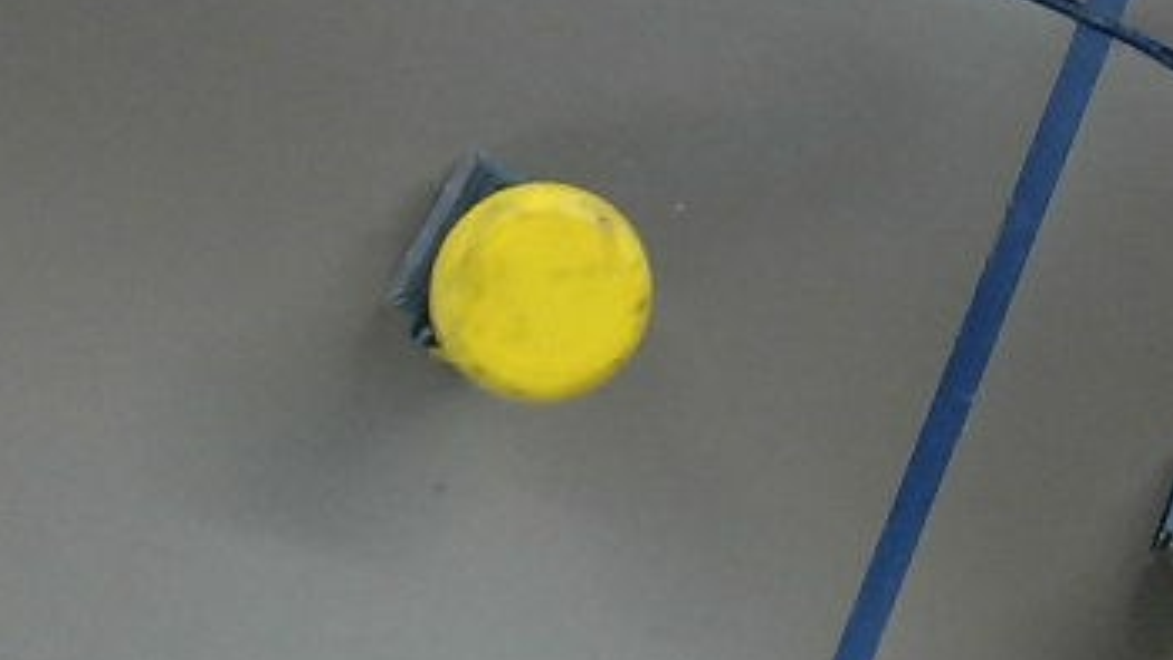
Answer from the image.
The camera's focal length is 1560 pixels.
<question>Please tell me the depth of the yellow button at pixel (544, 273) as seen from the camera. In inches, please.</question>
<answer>10.4 in.</answer>
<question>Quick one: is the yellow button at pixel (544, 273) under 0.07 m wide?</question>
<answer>Yes.</answer>
